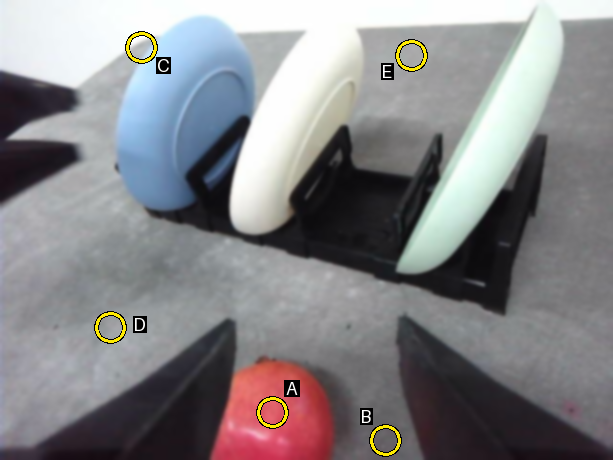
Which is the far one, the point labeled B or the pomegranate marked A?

the point labeled B

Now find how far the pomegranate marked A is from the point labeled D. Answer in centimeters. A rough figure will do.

24 cm

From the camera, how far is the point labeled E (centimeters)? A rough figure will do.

64 cm

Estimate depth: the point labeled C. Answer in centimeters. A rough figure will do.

96 cm

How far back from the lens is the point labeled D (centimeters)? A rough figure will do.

41 cm

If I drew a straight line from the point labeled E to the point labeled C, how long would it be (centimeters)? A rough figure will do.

63 cm

